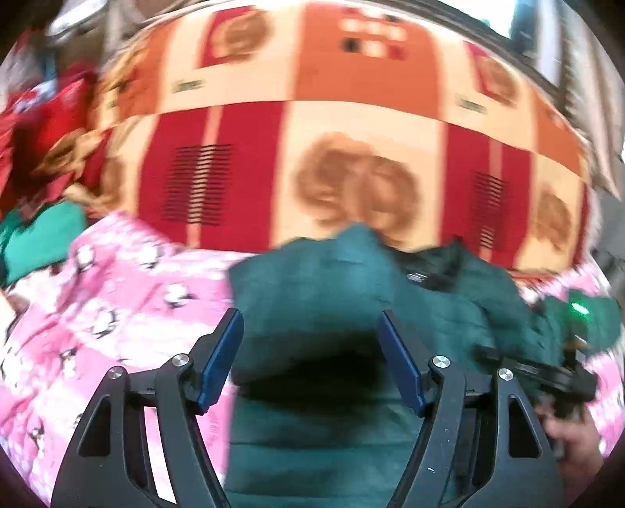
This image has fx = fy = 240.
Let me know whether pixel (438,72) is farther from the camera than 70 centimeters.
no
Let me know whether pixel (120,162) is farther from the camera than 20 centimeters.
yes
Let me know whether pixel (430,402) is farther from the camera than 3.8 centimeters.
yes
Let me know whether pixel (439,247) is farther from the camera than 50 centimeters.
no
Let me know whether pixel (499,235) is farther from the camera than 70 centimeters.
no
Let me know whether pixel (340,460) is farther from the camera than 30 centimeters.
no
